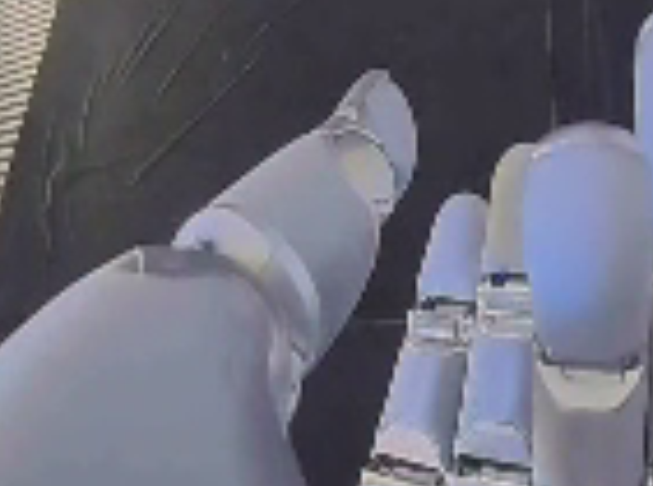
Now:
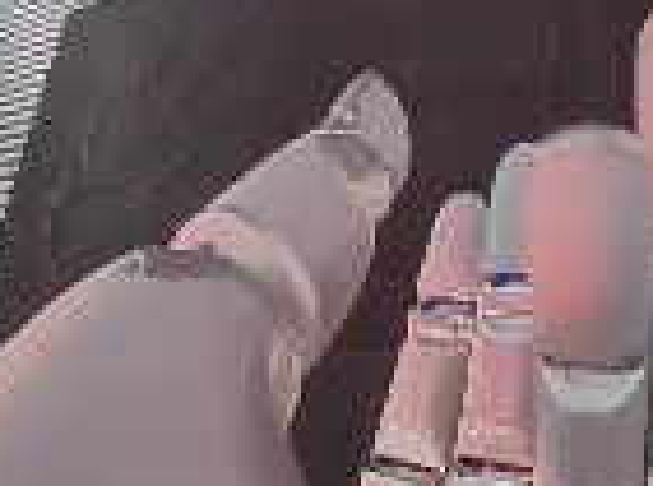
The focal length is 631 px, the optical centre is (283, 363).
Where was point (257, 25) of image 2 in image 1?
[251, 0]
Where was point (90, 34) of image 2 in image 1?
[84, 14]
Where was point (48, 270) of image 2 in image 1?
[45, 251]
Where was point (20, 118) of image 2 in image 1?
[16, 100]
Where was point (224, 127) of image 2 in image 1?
[219, 102]
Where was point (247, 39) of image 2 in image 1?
[241, 14]
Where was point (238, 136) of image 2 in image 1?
[233, 111]
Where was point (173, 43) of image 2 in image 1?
[168, 21]
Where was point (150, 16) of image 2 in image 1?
out of view
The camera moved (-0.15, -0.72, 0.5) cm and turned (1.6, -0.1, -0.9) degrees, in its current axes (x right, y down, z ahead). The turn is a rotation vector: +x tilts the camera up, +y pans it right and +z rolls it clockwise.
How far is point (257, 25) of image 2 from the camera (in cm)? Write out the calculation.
Match in image 1: (251, 0)
Lens distortion: too large to triangulate
Depth: about 109.4 cm
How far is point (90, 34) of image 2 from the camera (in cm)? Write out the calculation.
Match in image 1: (84, 14)
Lens distortion: too large to triangulate
Depth: about 129.6 cm
